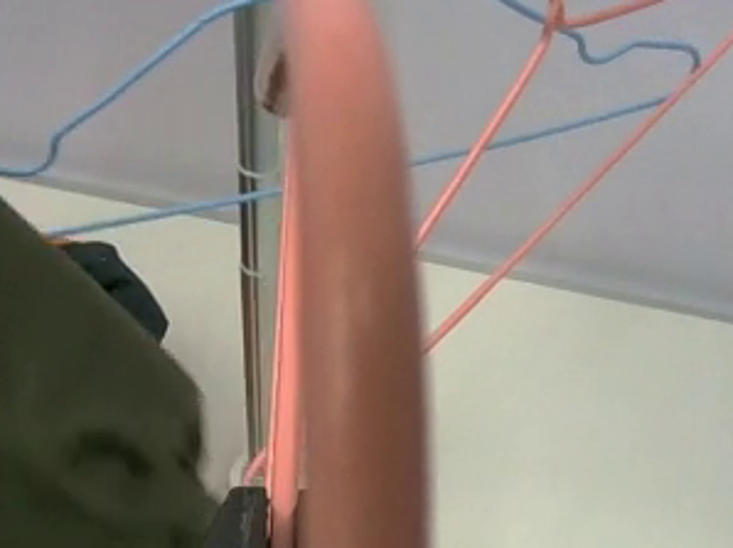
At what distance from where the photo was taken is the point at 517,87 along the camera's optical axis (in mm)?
758

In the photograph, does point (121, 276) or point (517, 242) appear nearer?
point (121, 276)

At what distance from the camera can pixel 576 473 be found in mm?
735

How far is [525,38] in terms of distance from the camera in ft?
2.44

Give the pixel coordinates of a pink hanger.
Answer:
(348, 283)

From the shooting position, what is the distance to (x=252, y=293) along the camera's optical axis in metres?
0.54

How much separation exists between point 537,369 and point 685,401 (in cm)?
11.8

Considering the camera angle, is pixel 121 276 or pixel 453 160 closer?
pixel 121 276

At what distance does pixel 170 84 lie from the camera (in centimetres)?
86.6

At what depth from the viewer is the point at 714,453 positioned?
0.75m

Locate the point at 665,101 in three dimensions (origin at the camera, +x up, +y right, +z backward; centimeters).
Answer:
(12.3, 21.6, -73.5)

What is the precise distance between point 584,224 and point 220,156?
1.096 ft

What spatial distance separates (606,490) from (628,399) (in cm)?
9.3

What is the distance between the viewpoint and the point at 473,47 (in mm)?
760

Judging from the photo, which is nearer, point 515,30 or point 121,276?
point 121,276

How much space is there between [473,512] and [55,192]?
0.54 meters

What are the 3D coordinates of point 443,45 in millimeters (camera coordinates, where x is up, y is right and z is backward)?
(173, 58, -767)

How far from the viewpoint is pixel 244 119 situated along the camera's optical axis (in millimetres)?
459
